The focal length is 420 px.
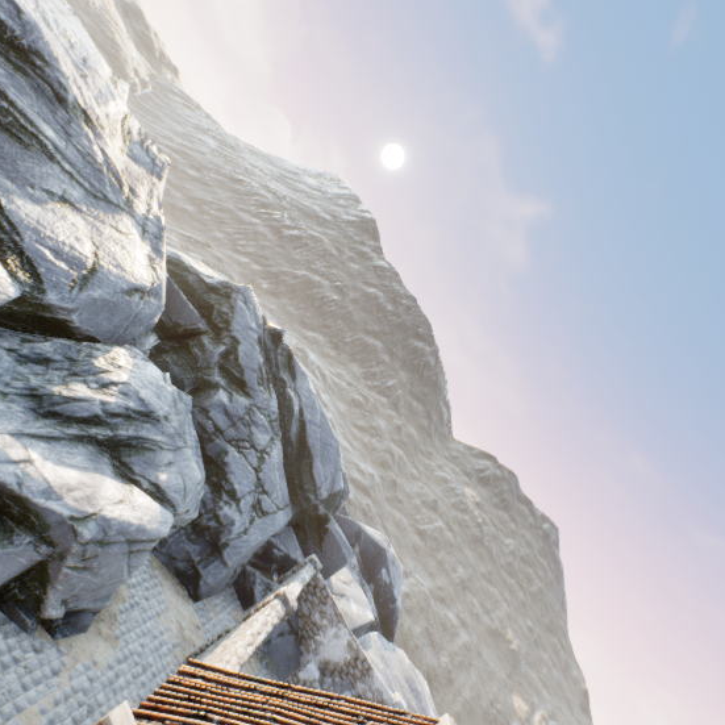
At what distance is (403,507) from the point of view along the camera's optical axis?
65019 millimetres

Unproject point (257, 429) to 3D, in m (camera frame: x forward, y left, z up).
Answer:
(17.85, 4.43, -2.81)

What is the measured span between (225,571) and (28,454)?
8.48 meters

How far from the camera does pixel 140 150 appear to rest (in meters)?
15.1

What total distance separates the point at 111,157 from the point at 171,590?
44.6 ft

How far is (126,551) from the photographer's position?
375 inches

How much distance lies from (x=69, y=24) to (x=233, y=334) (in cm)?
1121

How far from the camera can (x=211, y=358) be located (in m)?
17.5

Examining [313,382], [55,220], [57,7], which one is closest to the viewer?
[55,220]

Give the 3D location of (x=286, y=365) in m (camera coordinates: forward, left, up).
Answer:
(21.62, 3.91, -0.12)

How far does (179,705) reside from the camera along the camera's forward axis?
5.83 meters

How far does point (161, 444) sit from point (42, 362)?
3.50 meters

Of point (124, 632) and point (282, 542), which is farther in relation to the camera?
point (282, 542)

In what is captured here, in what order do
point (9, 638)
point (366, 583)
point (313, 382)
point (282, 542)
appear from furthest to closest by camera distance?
1. point (313, 382)
2. point (366, 583)
3. point (282, 542)
4. point (9, 638)

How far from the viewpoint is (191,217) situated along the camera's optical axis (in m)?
76.5

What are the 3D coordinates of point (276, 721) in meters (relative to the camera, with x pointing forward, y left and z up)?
(5.90, 1.18, -4.94)

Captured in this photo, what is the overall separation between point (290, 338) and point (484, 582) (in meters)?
54.5

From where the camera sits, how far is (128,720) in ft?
16.8

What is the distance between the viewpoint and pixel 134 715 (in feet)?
17.9

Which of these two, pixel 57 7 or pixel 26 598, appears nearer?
pixel 26 598

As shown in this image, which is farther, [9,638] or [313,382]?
[313,382]

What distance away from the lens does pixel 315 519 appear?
20.8 m

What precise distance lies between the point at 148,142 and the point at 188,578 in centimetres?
1565
